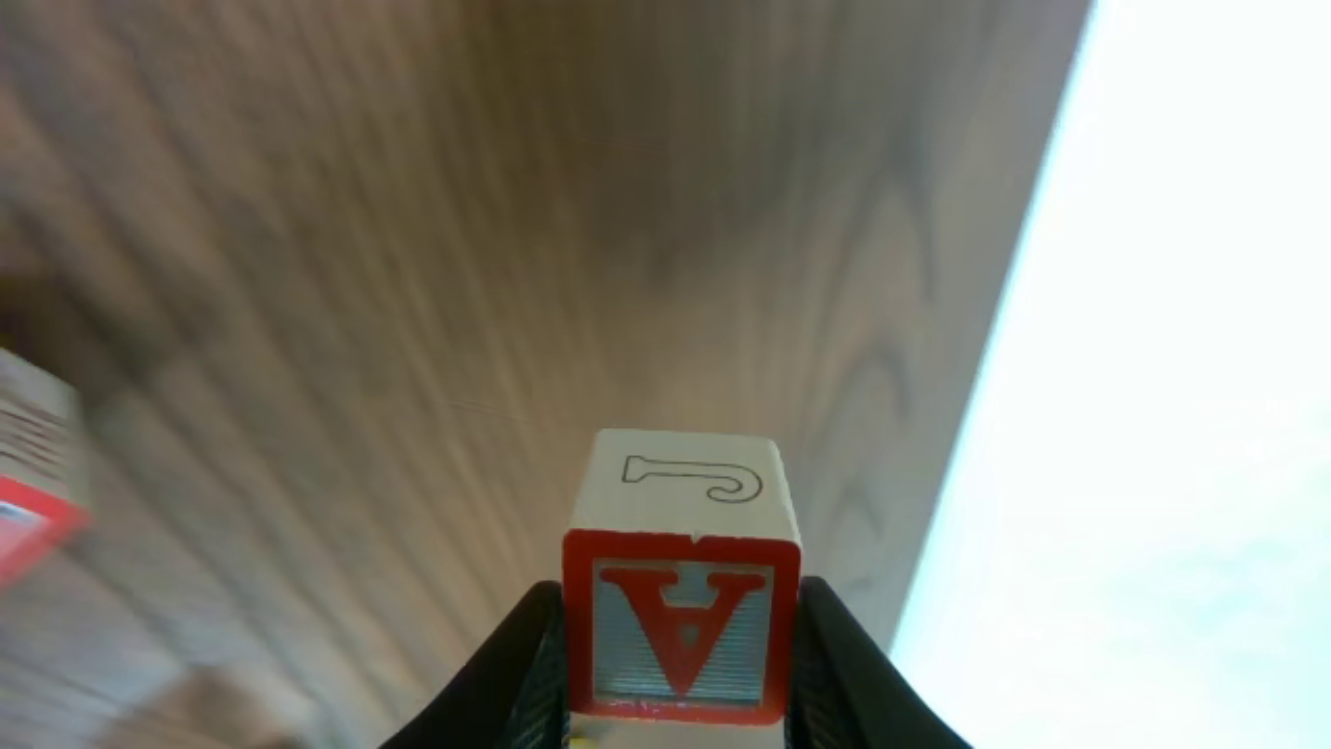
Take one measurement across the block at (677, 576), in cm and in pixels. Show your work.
True size ≈ 2.9 cm
Edges: (565, 571), (797, 583)
Size in pixels = √((797 − 565)² + (583 − 571)²) = 232 px
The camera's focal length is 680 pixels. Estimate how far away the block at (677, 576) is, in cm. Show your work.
Distance from the camera = focal length × true size / size in pixels = 680 × 2.9 / 232 = 8.5 cm
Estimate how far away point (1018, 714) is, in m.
0.593
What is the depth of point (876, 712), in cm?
6.0
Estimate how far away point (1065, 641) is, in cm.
49.6
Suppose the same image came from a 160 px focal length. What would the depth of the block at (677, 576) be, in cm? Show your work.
Distance from the camera = focal length × true size / size in pixels = 160 × 2.9 / 232 = 2.0 cm
